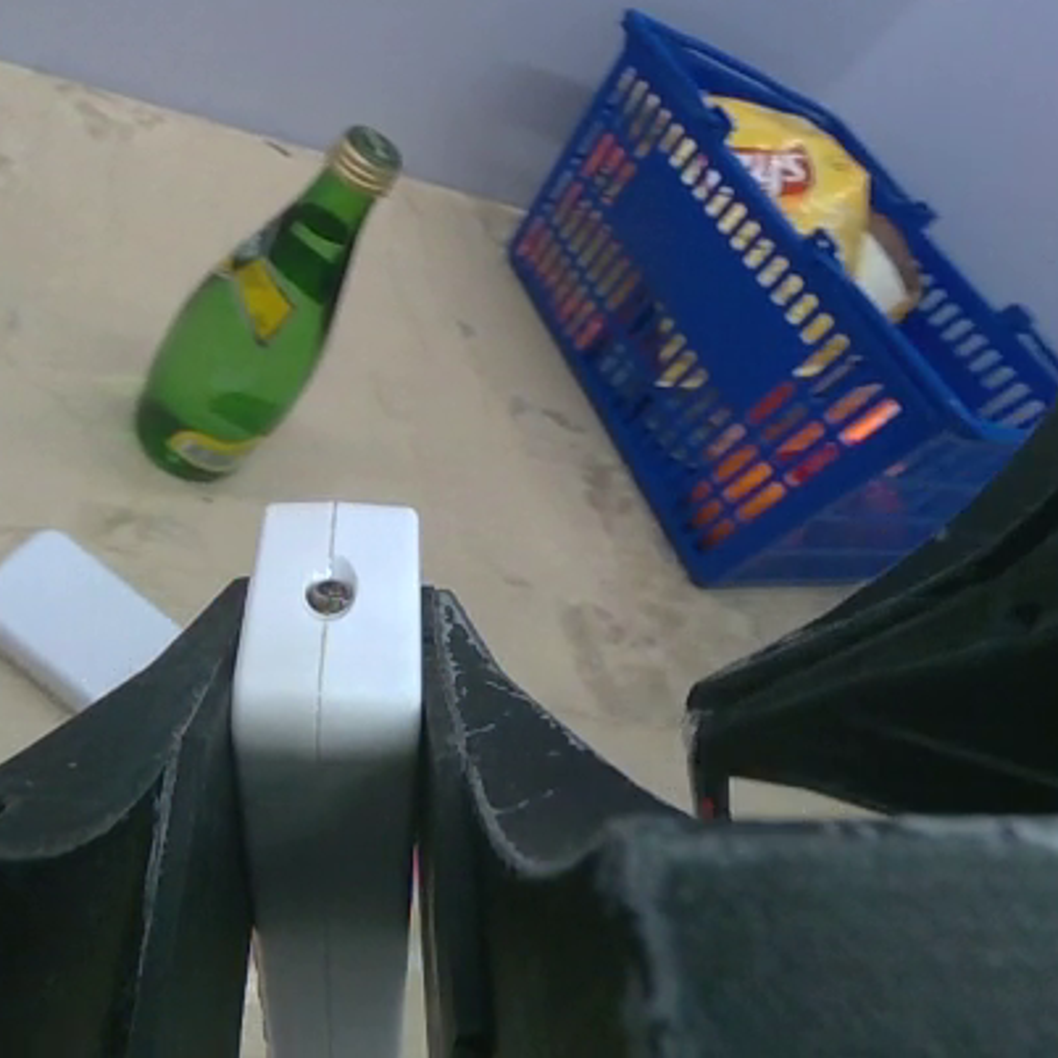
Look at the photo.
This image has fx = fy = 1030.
[request] For my lab report, what is the width of the green bottle at <238, 356>?
[reply] 2.2 inches
[request] Distance, the blue basket at <798, 435> to the green bottle at <238, 356>?
[reply] 14.0 inches
[request] What's the camera depth reading for the blue basket at <798, 435>?
[reply] 24.2 inches
